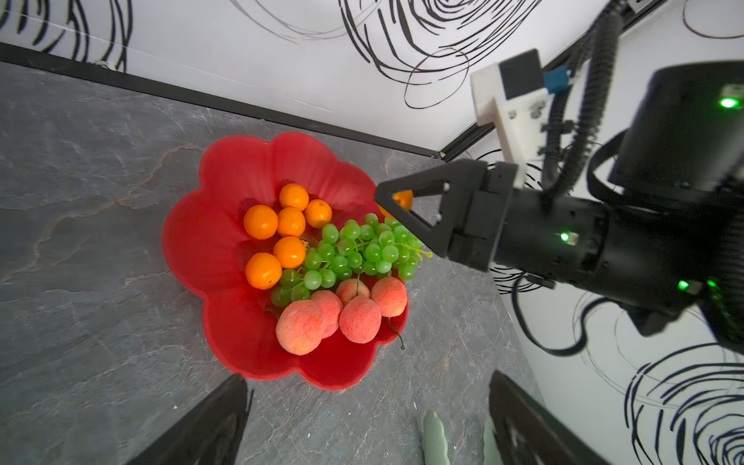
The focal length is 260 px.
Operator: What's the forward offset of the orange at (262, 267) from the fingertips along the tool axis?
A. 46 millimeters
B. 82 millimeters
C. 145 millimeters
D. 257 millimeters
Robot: C
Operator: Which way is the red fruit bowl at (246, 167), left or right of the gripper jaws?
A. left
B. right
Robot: A
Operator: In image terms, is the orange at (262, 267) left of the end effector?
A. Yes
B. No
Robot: A
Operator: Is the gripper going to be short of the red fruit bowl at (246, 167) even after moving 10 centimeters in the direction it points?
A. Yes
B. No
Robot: A
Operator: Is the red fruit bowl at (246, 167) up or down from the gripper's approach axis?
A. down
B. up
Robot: B
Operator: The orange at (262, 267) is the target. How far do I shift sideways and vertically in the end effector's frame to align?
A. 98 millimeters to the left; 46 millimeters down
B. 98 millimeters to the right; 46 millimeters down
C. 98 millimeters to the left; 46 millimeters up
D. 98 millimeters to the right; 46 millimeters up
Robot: A
